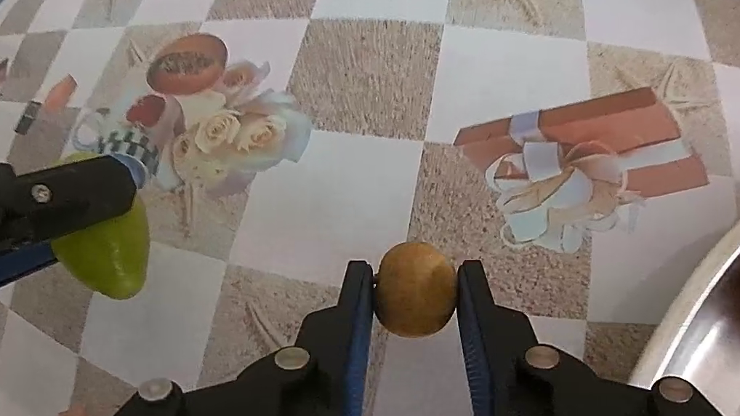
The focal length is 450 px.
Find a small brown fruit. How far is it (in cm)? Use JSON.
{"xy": [417, 278], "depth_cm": 11.1}
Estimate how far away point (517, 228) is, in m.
0.154
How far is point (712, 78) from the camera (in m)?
0.173
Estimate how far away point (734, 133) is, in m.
0.159
